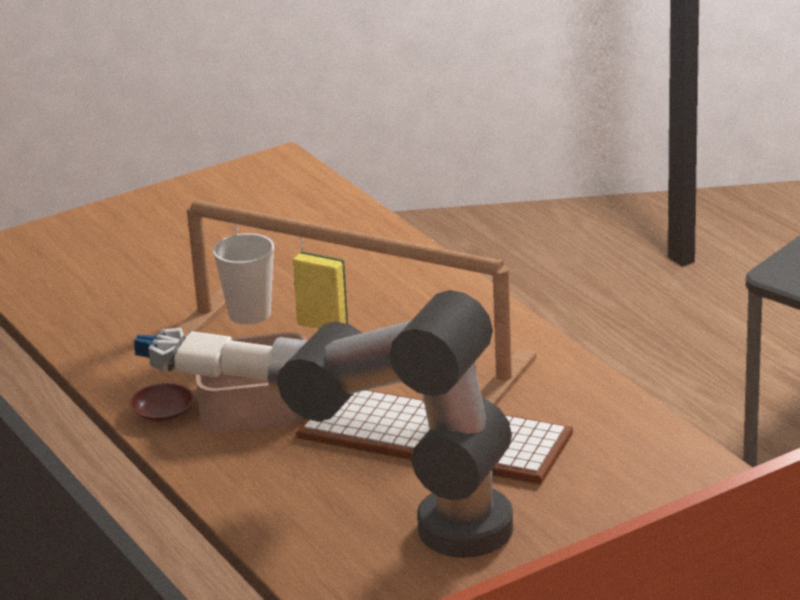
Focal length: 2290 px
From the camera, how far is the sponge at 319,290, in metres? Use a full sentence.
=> Measured from the camera, the sponge at 319,290 is 3.31 meters away.
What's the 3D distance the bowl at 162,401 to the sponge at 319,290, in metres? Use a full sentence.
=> A string stretched from the bowl at 162,401 to the sponge at 319,290 would measure 0.28 meters.
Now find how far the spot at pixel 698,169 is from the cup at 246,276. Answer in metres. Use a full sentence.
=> The real-world distance between the cup at 246,276 and the spot at pixel 698,169 is approximately 2.62 meters.
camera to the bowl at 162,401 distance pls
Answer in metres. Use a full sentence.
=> Measured from the camera, the bowl at 162,401 is 3.26 meters away.
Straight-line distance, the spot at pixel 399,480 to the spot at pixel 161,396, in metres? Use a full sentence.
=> A straight line from the spot at pixel 399,480 to the spot at pixel 161,396 would be 0.41 meters long.
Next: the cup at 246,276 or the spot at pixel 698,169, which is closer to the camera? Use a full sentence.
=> Depth-wise, of the cup at 246,276 and the spot at pixel 698,169, the nearer is the cup at 246,276.
